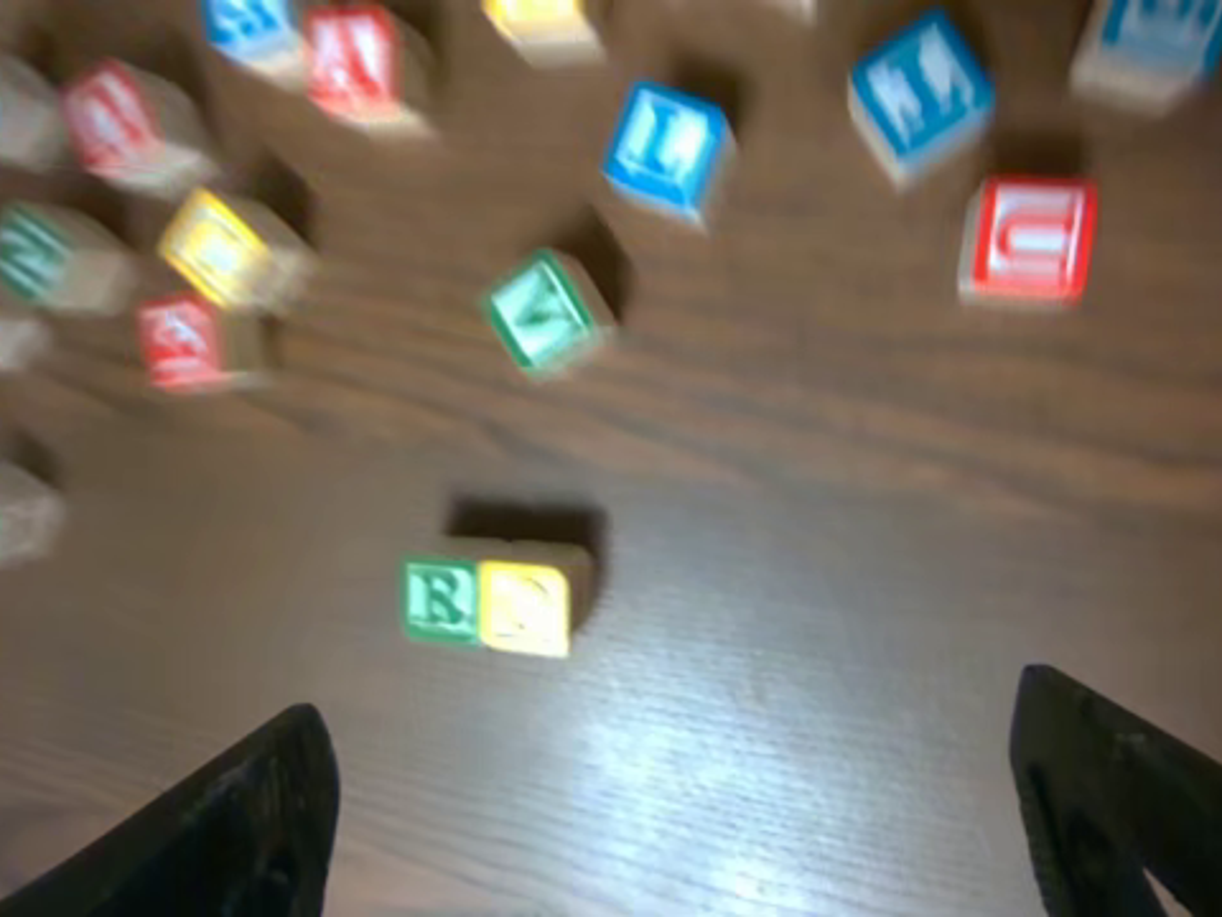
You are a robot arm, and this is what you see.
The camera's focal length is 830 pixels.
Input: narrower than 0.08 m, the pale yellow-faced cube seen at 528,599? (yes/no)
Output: Yes
